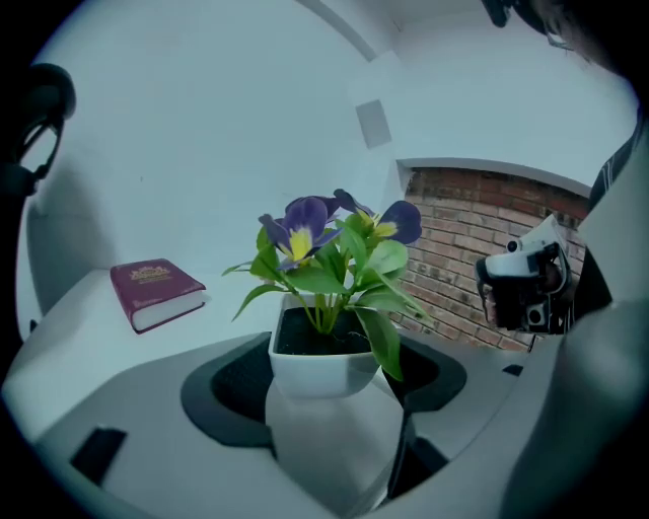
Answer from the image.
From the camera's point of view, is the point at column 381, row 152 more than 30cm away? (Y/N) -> Y.
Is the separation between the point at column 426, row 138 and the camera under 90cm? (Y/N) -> Y.
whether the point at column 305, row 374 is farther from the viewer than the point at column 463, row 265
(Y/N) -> N.
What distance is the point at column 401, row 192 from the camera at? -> 72cm.
